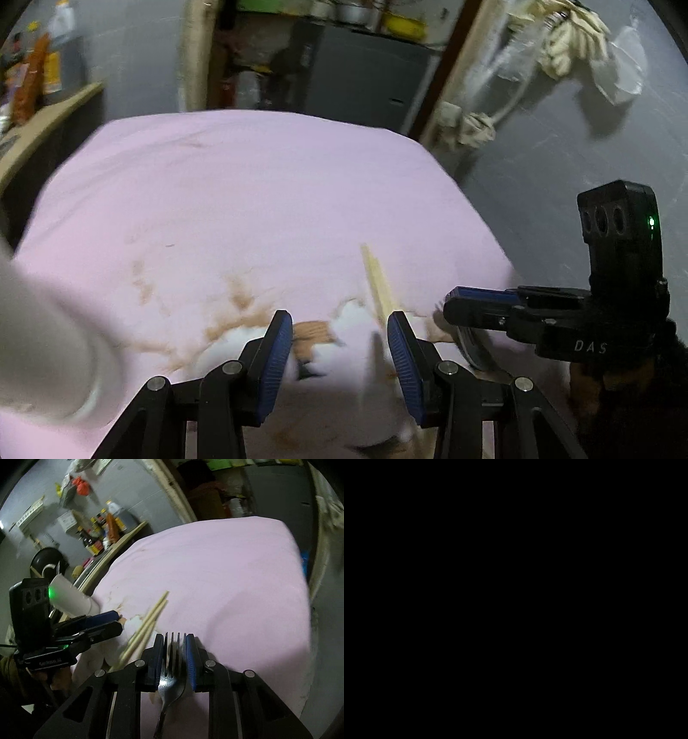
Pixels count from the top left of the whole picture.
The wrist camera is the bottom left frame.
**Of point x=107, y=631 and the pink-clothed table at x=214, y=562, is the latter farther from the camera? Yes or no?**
yes

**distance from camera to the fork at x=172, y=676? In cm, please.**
10.8

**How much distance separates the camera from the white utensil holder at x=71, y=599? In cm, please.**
20.8

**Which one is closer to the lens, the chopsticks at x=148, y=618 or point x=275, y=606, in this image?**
point x=275, y=606

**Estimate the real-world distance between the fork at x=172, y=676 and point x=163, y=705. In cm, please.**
3.0

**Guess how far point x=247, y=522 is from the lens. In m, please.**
0.191

